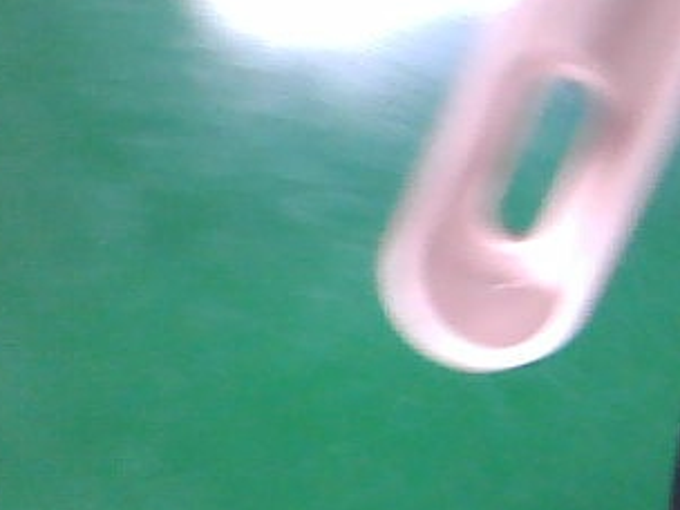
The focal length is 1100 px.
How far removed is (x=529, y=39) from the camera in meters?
0.174

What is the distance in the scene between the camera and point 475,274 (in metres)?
0.186

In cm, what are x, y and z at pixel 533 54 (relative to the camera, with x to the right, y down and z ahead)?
(3.1, -3.2, 17.6)

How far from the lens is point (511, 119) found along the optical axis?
19.0 centimetres

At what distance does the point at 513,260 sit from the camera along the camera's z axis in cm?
18.8

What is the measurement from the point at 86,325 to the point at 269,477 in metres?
0.060

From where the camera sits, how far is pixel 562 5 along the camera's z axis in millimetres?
165

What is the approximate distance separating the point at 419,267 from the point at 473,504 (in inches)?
3.97

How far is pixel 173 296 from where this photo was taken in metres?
0.266

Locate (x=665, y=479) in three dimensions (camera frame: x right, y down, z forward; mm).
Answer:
(73, 51, 255)

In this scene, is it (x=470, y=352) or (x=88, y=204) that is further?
(x=88, y=204)

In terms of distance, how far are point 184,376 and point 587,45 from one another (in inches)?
5.74

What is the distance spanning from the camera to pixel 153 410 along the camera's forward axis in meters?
0.283

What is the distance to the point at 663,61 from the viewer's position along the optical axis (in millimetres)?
163

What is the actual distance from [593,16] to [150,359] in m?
0.154

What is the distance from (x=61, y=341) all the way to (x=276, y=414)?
0.195 feet

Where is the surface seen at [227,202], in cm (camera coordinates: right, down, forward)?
(-2.5, -1.2, 24.6)

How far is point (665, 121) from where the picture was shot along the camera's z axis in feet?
0.562

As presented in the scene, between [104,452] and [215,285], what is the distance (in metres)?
0.067
